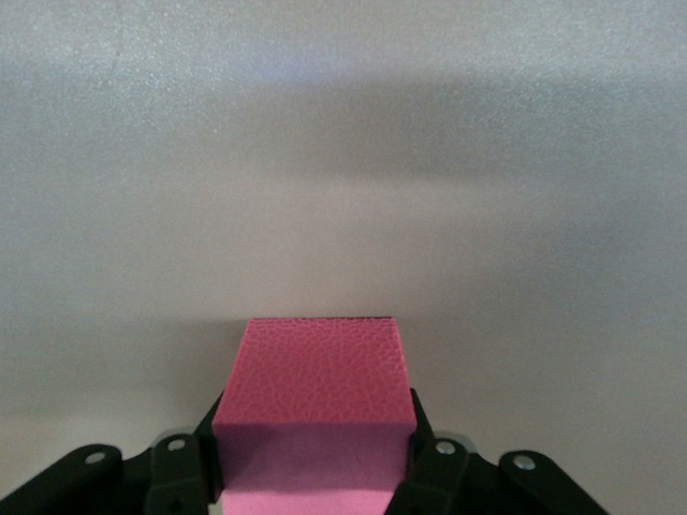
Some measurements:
The red block at pixel (313, 402) — depth?
=> 12.8 centimeters
How much distance separates the camera from point (257, 486)?
=> 13.0 centimeters
Could you work out the distance between point (212, 188) and the red block at pixel (313, 402)?
=> 8.3 centimeters
the camera and point (77, 241) less than 30 centimeters apart? (Y/N)
=> Y
How far is point (322, 176) from me, looking through this camera?
=> 15.0 centimeters
